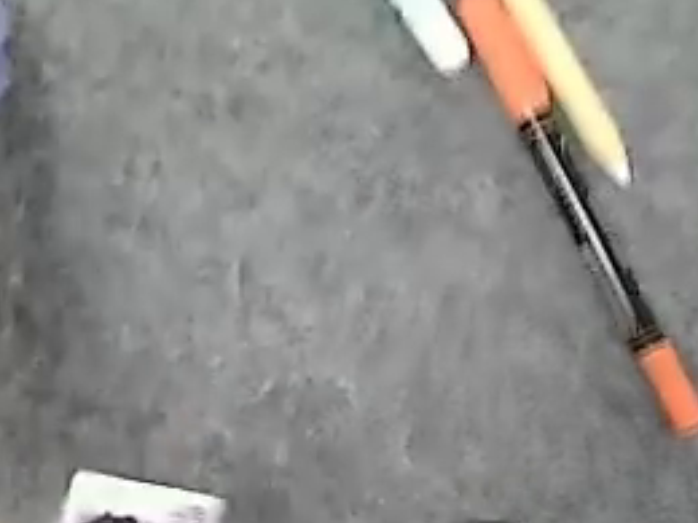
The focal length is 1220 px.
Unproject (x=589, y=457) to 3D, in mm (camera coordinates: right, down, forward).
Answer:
(67, 55, 347)

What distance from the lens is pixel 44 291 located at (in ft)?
1.054

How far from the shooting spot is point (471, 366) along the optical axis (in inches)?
13.64

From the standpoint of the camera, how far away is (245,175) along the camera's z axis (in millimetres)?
347

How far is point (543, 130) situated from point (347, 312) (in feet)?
0.271

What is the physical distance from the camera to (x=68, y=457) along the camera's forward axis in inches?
12.23

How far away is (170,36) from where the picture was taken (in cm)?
35.4

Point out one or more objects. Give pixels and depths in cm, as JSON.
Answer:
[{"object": "orange-and-black marker", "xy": [589, 226], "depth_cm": 36.6}, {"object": "yellow pencil", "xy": [567, 92], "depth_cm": 37.3}]

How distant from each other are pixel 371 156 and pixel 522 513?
11.0 centimetres

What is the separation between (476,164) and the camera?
1.200 feet

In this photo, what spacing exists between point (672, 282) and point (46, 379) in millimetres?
183

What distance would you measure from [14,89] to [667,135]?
7.63 inches

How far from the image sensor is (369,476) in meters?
0.329

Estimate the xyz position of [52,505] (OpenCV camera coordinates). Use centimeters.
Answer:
(-7.6, 6.3, 30.6)

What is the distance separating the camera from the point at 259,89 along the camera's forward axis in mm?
356
